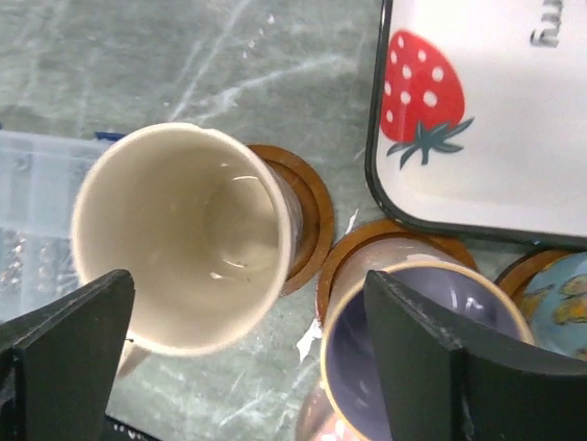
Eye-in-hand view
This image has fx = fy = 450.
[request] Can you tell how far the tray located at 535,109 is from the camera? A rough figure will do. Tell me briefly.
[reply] From the viewpoint of this photo, the tray located at 535,109 is 12 inches away.
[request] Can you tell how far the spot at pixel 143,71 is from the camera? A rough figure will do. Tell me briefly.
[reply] From the viewpoint of this photo, the spot at pixel 143,71 is 13 inches away.
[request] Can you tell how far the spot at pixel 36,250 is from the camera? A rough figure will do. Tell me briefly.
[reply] From the viewpoint of this photo, the spot at pixel 36,250 is 13 inches away.
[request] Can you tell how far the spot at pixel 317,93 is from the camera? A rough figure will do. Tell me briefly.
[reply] From the viewpoint of this photo, the spot at pixel 317,93 is 12 inches away.
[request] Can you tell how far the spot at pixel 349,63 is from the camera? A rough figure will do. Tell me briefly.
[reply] From the viewpoint of this photo, the spot at pixel 349,63 is 12 inches away.
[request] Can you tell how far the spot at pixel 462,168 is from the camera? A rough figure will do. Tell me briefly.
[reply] From the viewpoint of this photo, the spot at pixel 462,168 is 12 inches away.
